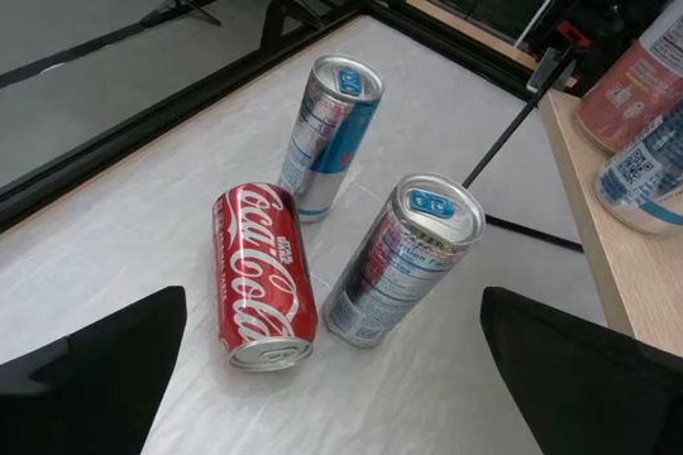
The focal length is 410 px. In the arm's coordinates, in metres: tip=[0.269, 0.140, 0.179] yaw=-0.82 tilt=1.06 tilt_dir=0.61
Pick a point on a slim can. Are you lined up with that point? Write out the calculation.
Slim can: pixel (645, 178)
Going straight down, the gripper lands at: (237, 451)
Error right in the picture ~ 0.180 m
Error up in the picture ~ 0.100 m
Picture right, in the arm's axes = (cos(yaw), sin(yaw)) = (cos(-0.82), sin(-0.82)) = (0.682, -0.731)
Picture up, in the arm's axes = (-sin(yaw), cos(yaw)) = (0.731, 0.682)
Move = error right * picture right + error up * picture up = 0.180 * (0.682, -0.731) + 0.100 * (0.731, 0.682) = (0.196, -0.063) m
New position = tip + move = (0.269, 0.140) + (0.196, -0.063) = (0.465, 0.077) m
Length of the move = sqrt(0.196**2 + (-0.063)**2) = 0.206 m
Lined up (within 0.02 m)? 0.206 >= 0.02, so no
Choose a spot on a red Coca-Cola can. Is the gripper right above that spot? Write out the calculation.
Red Coca-Cola can: pixel (266, 302)
Going straight down, the gripper lands at: (237, 451)
Error right in the picture ~ 0.003 m
Error up in the picture ~ 0.066 m
Picture right, in the arm's axes = (cos(yaw), sin(yaw)) = (cos(-0.82), sin(-0.82)) = (0.682, -0.731)
Picture up, in the arm's axes = (-sin(yaw), cos(yaw)) = (0.731, 0.682)
Move = error right * picture right + error up * picture up = 0.003 * (0.682, -0.731) + 0.066 * (0.731, 0.682) = (0.050, 0.043) m
New position = tip + move = (0.269, 0.140) + (0.050, 0.043) = (0.319, 0.183) m
Length of the move = sqrt(0.050**2 + 0.043**2) = 0.066 m
Lined up (within 0.02 m)? 0.066 >= 0.02, so no
